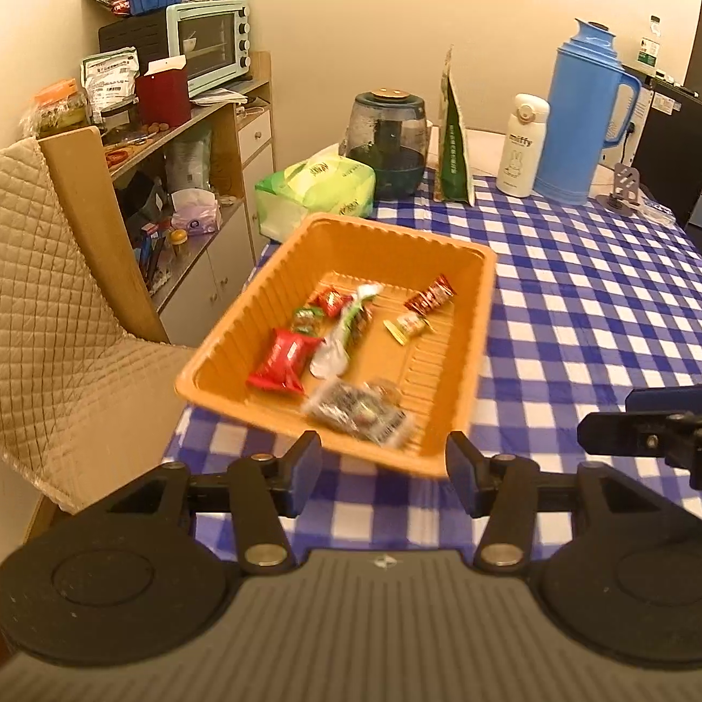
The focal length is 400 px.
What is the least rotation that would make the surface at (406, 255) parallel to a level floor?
about 74 deg
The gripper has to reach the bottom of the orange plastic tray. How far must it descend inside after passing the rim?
about 6.6 cm
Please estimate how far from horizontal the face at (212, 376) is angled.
about 74 deg
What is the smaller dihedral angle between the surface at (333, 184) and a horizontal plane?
about 35 deg
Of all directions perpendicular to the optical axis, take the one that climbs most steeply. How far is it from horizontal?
about 41 deg
